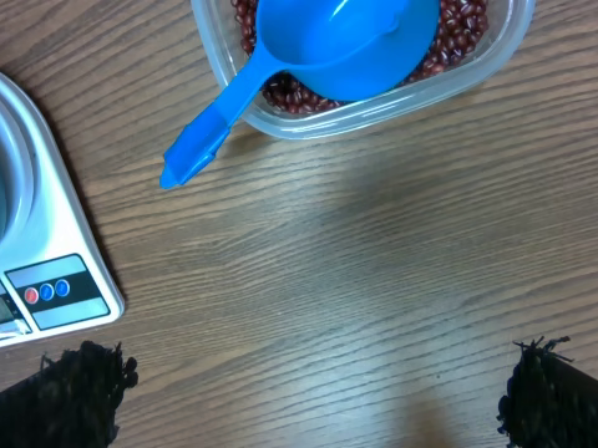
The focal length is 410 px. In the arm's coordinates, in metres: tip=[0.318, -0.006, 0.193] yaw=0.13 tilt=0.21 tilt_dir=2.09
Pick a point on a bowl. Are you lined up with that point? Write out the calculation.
Bowl: pixel (344, 117)
Where the gripper would land: (343, 205)
Offset right in the image ~ 0.002 m
Offset up in the image ~ 0.060 m
Image right, in the arm's axes = (cos(yaw), sin(yaw)) = (cos(0.13), sin(0.13)) = (0.992, 0.130)
Image up, in the arm's axes = (-sin(yaw), cos(yaw)) = (-0.130, 0.992)
Move = offset right * image right + offset up * image up = 0.002 * (0.992, 0.130) + 0.060 * (-0.130, 0.992) = (-0.006, 0.060) m
Goal = tip + move = (0.318, -0.006) + (-0.006, 0.060) = (0.312, 0.054) m
Distance to move = sqrt((-0.006)**2 + 0.060**2) = 0.060 m
Lined up (within 0.02 m)? 0.060 >= 0.02, so no
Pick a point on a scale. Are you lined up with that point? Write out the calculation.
Scale: pixel (42, 293)
Where the gripper would land: (343, 205)
Offset right in the image ~ -0.231 m
Offset up in the image ~ -0.071 m
Image right, in the arm's axes = (cos(yaw), sin(yaw)) = (cos(0.13), sin(0.13)) = (0.992, 0.130)
Image up, in the arm's axes = (-sin(yaw), cos(yaw)) = (-0.130, 0.992)
Move = offset right * image right + offset up * image up = -0.231 * (0.992, 0.130) + (-0.071) * (-0.130, 0.992) = (-0.220, -0.100) m
Goal = tip + move = (0.318, -0.006) + (-0.220, -0.100) = (0.098, -0.106) m
Distance to move = sqrt((-0.220)**2 + (-0.100)**2) = 0.242 m
Lined up (within 0.02 m)? 0.242 >= 0.02, so no
